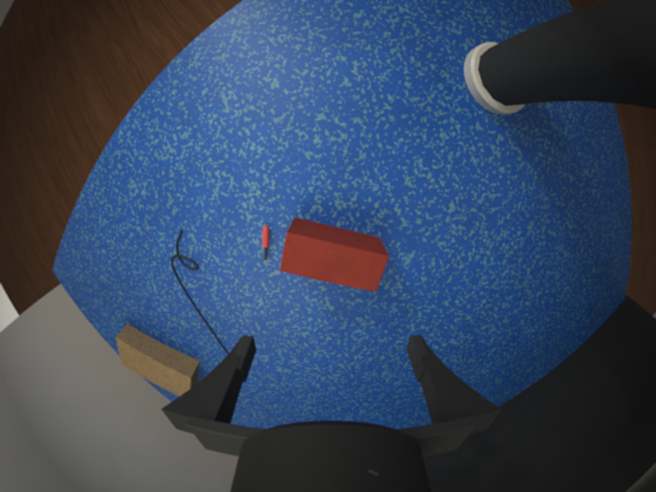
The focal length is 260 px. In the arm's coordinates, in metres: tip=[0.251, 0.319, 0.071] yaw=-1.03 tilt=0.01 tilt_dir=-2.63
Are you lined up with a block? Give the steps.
Block: at (333, 254)
Where the gripper would land: (331, 266)
Gap right in the picture ≈ 0.002 m
Gap up in the picture ≈ 0.013 m
Picture right, in the arm's axes = (cos(yaw), sin(yaw)) = (cos(-1.03), sin(-1.03)) = (0.515, -0.857)
Picture up, in the arm's axes = (-sin(yaw), cos(yaw)) = (0.857, 0.515)
Move = gap right · picture right + gap up · picture up = 0.002 · (0.515, -0.857) + 0.013 · (0.857, 0.515) = (0.012, 0.005) m
Target = tip + move = (0.251, 0.319) + (0.012, 0.005) = (0.263, 0.324) m
Length of the move = √(0.012² + 0.005²) = 0.013 m
Lined up (within 0.02 m)? 0.013 < 0.02, so yes
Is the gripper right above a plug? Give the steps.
Plug: at (265, 240)
Where the gripper would land: (331, 266)
Gap right in the picture ≈ -0.076 m
Gap up in the picture ≈ 0.011 m
Picture right, in the arm's axes = (cos(yaw), sin(yaw)) = (cos(-1.03), sin(-1.03)) = (0.515, -0.857)
Picture up, in the arm's axes = (-sin(yaw), cos(yaw)) = (0.857, 0.515)
Move = gap right · picture right + gap up · picture up = -0.076 · (0.515, -0.857) + 0.011 · (0.857, 0.515) = (-0.030, 0.071) m
Target = tip + move = (0.251, 0.319) + (-0.030, 0.071) = (0.221, 0.390) m
Length of the move = √((-0.030)² + 0.071²) = 0.077 m
Lined up (within 0.02 m)? 0.077 ≥ 0.02, so no
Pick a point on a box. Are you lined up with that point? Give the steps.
Box: at (157, 361)
Where the gripper would land: (331, 266)
Gap right in the picture ≈ -0.294 m
Gap up in the picture ≈ -0.191 m
Picture right, in the arm's axes = (cos(yaw), sin(yaw)) = (cos(-1.03), sin(-1.03)) = (0.515, -0.857)
Picture up, in the arm's axes = (-sin(yaw), cos(yaw)) = (0.857, 0.515)
Move = gap right · picture right + gap up · picture up = -0.294 · (0.515, -0.857) + (-0.191) · (0.857, 0.515) = (-0.315, 0.154) m
Target = tip + move = (0.251, 0.319) + (-0.315, 0.154) = (-0.064, 0.473) m
Length of the move = √((-0.315)² + 0.154²) = 0.351 m
Lined up (within 0.02 m)? 0.351 ≥ 0.02, so no
